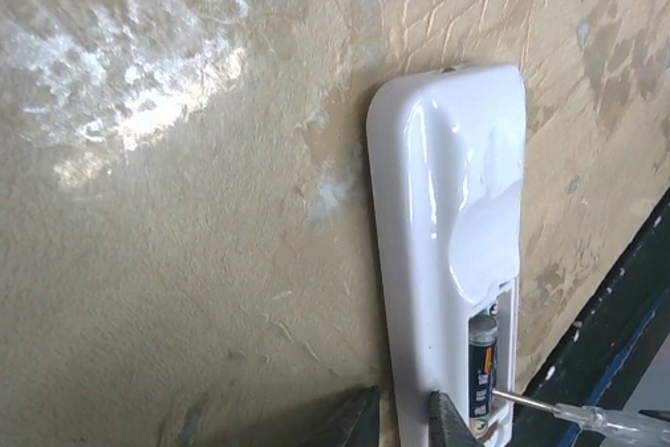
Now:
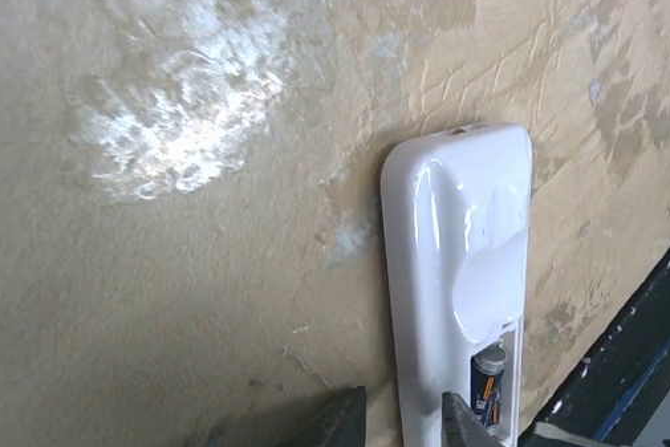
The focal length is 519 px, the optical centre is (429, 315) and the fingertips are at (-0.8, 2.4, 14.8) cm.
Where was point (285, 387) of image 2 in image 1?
[269, 360]
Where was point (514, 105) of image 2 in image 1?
[501, 45]
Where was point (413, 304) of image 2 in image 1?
[406, 262]
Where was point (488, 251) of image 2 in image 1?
[486, 202]
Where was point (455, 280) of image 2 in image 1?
[452, 234]
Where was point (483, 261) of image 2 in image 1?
[481, 213]
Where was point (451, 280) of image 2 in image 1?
[448, 234]
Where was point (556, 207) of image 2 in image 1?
[546, 161]
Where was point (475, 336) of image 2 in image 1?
[473, 296]
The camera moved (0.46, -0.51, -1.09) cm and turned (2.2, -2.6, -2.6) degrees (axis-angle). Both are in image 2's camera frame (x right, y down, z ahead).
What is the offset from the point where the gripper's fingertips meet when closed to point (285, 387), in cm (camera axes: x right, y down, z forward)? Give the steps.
Match in image 1: (269, 360)
Lens distortion: small, but the parallax is too slight for a reliable depth
Depth by eye ~ 13.2 cm
Right of the camera = (x - centre x) * depth / focal length = (285 - 429) * 13.2 / 519 = -3.7 cm
Down from the camera = (y - centre y) * depth / focal length = (387 - 315) * 13.2 / 519 = 1.8 cm
Offset = (right, down, depth) - fingertips = (-3.7, 1.8, 13.2) - (-0.8, 2.4, 14.8) = (-2.9, -0.6, -1.6) cm
Between the fingers? maybe
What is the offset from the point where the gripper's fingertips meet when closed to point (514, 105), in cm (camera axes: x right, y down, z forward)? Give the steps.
Match in image 1: (501, 45)
Lens distortion: small
Corrected for the turn = (501, 45) rotated by (-2.2, 2.6, 2.6) degrees = (535, 72)
Shift in y = 72 - 105 = -33 px
Pixels from centre = 72 - 315 = -243 px
Depth = (focal length * move down - pixels from centre * move ahead) / shift = (519 * (-0.51) - (-243) * (-1.09)) / (-33) = (-264.69 - 264.87) / (-33) = -529.56 / (-33) = 16.0 cm
Right of the camera = (x - centre x) * depth / focal length = (514 - 429) * 16.0 / 519 = 2.6 cm
Down from the camera = (y - centre y) * depth / focal length = (105 - 315) * 16.0 / 519 = -6.5 cm
Offset = (right, down, depth) - fingertips = (2.6, -6.5, 16.0) - (-0.8, 2.4, 14.8) = (3.4, -8.9, 1.2) cm
Between the fingers? no
